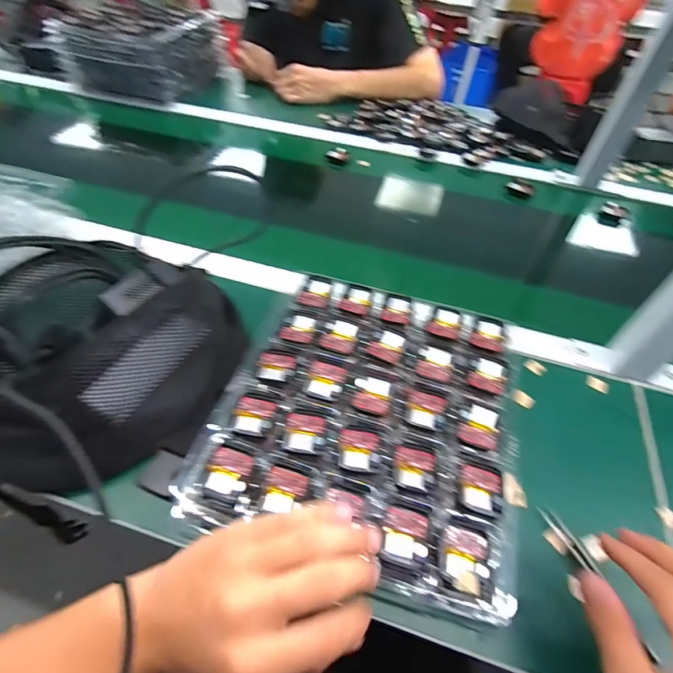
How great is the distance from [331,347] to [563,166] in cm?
67.1

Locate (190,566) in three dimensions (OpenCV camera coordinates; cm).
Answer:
(-8.6, 13.5, 23.2)

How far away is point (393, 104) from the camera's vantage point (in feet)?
3.02

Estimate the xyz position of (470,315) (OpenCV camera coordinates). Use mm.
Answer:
(147, -23, 434)

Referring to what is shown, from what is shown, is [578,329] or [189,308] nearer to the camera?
[189,308]

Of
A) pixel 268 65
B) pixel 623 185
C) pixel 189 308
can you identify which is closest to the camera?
pixel 189 308

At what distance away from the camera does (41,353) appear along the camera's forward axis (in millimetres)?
336

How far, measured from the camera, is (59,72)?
0.90m

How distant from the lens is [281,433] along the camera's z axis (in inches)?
13.49

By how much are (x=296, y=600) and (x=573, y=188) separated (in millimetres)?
845

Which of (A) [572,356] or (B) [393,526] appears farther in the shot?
(A) [572,356]

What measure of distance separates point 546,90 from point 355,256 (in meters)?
0.65

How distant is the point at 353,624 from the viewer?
0.21m

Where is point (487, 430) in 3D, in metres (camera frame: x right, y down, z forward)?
(0.136, 0.084, 0.354)

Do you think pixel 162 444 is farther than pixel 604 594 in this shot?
Yes

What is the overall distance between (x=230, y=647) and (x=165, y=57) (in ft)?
3.29

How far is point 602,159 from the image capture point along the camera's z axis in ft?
2.26

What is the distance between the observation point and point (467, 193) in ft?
2.45

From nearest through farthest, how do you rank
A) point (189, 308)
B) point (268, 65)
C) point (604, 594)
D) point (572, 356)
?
point (604, 594) → point (189, 308) → point (572, 356) → point (268, 65)

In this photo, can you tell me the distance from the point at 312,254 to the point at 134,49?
2.075 feet

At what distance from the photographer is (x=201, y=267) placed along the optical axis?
1.550 ft

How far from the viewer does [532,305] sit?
2.828 feet

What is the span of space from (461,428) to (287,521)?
19.0cm
